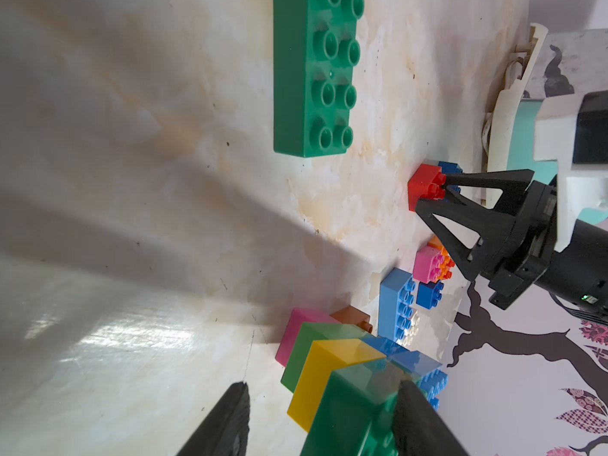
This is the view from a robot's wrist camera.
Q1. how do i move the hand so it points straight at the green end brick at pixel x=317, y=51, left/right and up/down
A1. 0.0 centimetres to the left; 9.7 centimetres up

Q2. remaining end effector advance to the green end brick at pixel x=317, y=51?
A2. 6.4 centimetres

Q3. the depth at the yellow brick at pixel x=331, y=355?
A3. 12.1 centimetres

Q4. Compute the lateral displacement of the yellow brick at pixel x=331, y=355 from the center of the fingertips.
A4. 0.6 centimetres to the right

